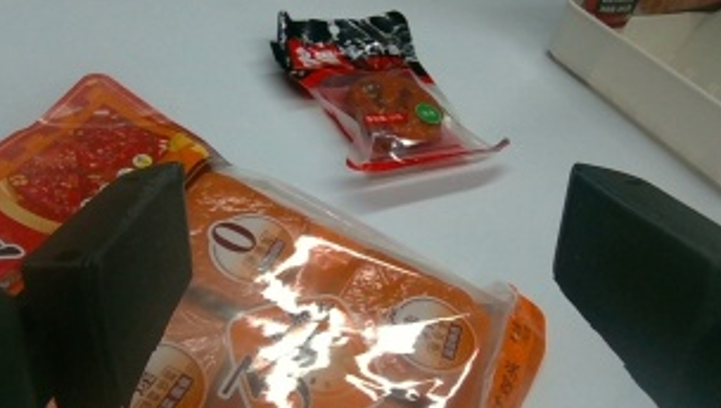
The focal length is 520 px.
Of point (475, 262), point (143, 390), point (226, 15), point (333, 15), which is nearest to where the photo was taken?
point (143, 390)

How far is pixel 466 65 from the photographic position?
16.49 inches

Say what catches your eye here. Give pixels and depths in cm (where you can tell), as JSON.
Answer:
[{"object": "cream tray", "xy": [693, 84]}, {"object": "packet", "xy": [316, 359], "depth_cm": 18.3}]

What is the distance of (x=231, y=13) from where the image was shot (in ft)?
1.232

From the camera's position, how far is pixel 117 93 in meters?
0.262

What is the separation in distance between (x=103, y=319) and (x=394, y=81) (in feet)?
0.936

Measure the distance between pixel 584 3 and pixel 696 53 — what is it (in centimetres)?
13.9

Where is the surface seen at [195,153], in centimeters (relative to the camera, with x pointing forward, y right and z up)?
(24.9, -8.0, 2.5)

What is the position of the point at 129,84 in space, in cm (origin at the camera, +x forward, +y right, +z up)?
(29.0, -13.2, 6.8)

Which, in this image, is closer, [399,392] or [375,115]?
[399,392]

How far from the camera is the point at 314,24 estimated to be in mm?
360

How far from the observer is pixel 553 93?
1.403ft

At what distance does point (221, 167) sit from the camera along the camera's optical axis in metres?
0.250

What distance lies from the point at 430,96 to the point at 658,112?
0.195 metres

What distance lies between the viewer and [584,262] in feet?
0.325

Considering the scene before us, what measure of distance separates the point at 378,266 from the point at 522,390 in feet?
0.264

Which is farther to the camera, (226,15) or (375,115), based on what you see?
(226,15)

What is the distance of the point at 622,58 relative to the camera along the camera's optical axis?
410mm
